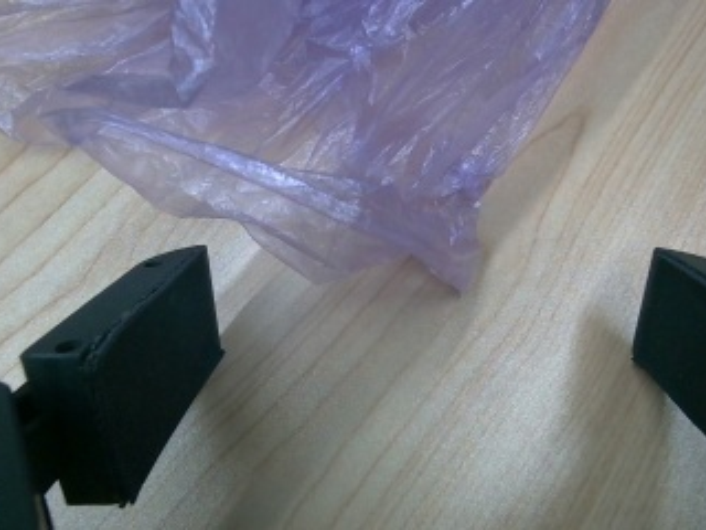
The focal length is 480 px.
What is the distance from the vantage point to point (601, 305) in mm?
99

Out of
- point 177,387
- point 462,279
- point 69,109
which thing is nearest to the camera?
point 177,387

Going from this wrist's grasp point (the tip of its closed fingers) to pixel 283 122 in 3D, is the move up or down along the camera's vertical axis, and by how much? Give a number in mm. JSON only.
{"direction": "up", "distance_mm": 42}

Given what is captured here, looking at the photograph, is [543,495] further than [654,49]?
No

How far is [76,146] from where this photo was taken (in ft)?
0.414

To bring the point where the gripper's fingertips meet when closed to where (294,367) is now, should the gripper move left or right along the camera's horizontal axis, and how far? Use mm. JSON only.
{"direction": "left", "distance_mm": 29}

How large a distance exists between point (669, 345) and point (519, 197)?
4.7 centimetres

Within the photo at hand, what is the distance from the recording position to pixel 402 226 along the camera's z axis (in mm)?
103

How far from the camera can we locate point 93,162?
124 millimetres

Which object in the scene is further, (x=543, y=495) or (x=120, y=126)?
(x=120, y=126)

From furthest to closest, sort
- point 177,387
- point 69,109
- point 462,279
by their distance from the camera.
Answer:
point 69,109 → point 462,279 → point 177,387

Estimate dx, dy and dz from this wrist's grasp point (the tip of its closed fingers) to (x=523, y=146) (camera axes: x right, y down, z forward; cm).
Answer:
(2.6, -3.7, 0.5)

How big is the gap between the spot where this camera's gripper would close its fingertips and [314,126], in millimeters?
48

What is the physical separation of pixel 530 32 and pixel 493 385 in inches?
3.91

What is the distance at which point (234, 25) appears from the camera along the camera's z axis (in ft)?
0.421

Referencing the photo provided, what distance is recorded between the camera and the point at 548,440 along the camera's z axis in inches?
3.50

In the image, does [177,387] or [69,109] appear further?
[69,109]

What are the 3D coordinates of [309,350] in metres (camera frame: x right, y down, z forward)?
(-0.009, 0.017, 0.099)

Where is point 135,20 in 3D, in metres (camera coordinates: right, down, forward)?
(-0.060, -0.068, 0.137)

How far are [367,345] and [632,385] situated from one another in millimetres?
54

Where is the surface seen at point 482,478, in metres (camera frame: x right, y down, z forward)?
(0.024, 0.039, 0.087)

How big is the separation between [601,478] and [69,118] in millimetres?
148

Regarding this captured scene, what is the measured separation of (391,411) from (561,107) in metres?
0.090

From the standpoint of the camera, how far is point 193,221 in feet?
0.368

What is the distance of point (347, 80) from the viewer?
119 millimetres

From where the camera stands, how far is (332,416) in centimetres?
9.4

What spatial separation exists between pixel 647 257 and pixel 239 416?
94 millimetres
